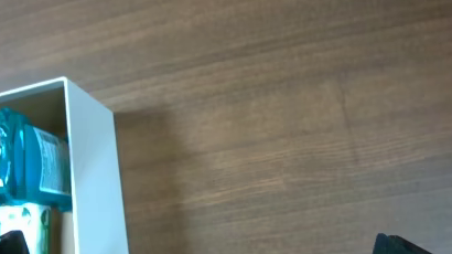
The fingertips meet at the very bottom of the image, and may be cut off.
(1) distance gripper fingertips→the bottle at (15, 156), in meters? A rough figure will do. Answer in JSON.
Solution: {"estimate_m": 0.22}
